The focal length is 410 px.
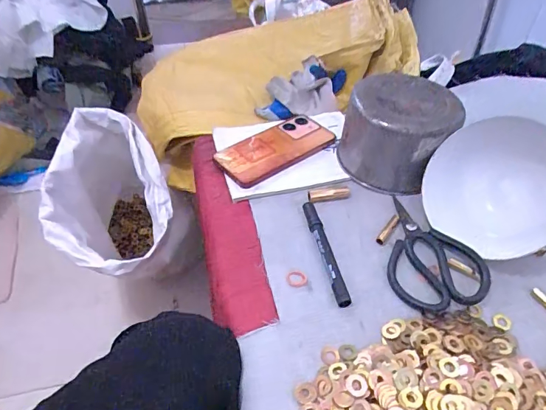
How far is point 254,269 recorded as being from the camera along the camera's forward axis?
0.42 m

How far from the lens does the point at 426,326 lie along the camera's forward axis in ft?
1.23

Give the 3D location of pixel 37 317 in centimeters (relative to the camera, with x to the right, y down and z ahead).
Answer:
(-50.2, 24.1, 88.5)

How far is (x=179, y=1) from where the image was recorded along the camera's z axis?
1530 millimetres

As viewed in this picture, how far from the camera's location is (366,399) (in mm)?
327

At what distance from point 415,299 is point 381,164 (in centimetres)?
16.3

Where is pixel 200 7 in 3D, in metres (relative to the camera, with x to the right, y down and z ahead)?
(-0.282, -0.767, 1.607)

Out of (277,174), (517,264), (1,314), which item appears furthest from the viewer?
(1,314)

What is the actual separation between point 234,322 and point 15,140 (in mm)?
915

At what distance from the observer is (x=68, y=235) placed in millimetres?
645

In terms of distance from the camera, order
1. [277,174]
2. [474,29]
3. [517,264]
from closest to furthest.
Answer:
[517,264] → [277,174] → [474,29]

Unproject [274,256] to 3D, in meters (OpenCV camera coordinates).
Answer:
(0.001, 0.055, 0.440)

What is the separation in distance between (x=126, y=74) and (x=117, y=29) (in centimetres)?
17.7

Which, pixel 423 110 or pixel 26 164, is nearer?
pixel 423 110

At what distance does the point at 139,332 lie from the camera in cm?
34.8

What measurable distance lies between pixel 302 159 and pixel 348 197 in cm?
8.3

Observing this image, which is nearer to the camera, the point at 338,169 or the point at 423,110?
the point at 423,110

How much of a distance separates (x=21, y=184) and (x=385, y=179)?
3.093 ft

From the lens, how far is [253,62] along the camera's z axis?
881mm

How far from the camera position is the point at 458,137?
443 mm

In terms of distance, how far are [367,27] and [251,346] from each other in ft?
2.43

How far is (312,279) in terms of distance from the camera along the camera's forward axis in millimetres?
419

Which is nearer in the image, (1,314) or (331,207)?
(331,207)
